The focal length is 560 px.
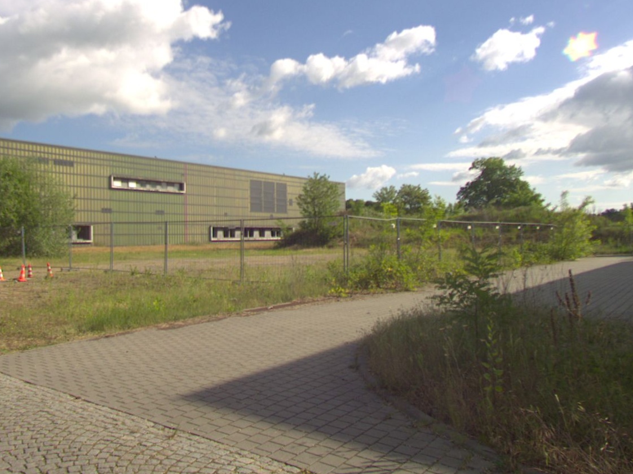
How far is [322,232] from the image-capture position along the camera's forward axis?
2288 inches

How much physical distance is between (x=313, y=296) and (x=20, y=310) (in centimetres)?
638

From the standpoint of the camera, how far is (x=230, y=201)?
7256cm

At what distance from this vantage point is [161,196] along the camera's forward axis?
62354mm

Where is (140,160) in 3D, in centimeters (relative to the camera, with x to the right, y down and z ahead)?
(-1945, -823, 5982)

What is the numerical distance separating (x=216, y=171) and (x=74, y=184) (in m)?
21.1

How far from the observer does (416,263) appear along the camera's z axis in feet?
59.8

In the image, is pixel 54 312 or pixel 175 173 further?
pixel 175 173

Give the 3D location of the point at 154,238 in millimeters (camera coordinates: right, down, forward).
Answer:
(-18224, 150, 61398)

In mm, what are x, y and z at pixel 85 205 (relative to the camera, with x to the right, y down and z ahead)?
(-23148, -3027, 53798)

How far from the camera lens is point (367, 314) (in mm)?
10252

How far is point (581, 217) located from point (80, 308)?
99.8ft

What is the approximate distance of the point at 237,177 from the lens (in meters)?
73.8

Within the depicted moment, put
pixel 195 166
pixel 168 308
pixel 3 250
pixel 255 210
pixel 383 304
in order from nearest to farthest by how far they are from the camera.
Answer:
pixel 168 308, pixel 383 304, pixel 3 250, pixel 195 166, pixel 255 210

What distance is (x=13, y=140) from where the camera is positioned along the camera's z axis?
1859 inches

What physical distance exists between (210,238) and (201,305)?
2345 inches

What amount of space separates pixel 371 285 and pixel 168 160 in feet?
173

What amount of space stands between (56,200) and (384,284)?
2652cm

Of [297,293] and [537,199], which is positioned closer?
[297,293]

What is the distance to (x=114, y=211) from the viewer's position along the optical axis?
186 feet

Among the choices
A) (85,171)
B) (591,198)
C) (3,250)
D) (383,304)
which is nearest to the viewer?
(383,304)

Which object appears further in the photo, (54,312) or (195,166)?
(195,166)

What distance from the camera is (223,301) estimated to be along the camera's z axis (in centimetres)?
1093
